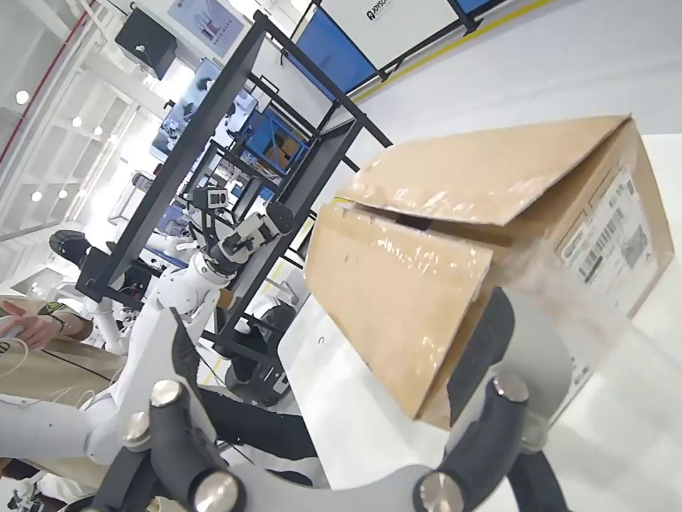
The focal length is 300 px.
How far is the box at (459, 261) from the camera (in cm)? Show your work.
Real span ≈ 27.2 cm
Edge pixels: (342, 332), (644, 150)
Span in the image = √((644 − 342)² + (332 − 150)²) = 353 px
Depth = focal length × real span ÷ span in the image = 300 × 27.2 ÷ 353 = 23.1 cm
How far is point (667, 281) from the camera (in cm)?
24.4
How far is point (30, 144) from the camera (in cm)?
353.6
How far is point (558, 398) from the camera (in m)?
0.08
